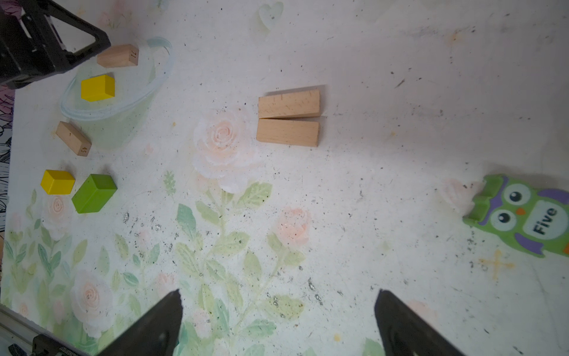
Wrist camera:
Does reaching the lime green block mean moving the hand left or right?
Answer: left
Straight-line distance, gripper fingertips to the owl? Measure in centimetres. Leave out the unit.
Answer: 21.1
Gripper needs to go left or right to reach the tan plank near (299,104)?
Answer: right
